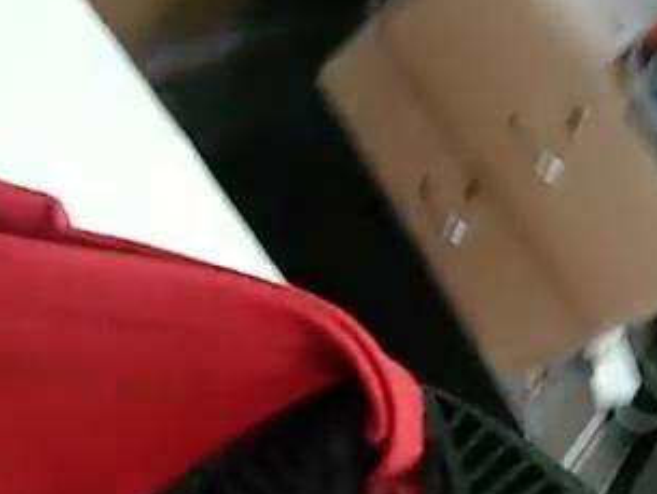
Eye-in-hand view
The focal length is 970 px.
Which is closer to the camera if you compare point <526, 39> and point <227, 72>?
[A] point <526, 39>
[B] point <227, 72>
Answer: A
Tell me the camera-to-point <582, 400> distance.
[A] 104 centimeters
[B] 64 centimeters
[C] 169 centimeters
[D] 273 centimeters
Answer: C
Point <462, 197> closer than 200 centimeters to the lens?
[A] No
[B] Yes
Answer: B
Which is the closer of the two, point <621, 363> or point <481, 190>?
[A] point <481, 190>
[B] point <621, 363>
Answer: A
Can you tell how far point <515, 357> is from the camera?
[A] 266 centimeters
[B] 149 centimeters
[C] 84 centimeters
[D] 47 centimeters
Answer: B
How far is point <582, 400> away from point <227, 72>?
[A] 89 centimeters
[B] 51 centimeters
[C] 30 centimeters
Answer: A
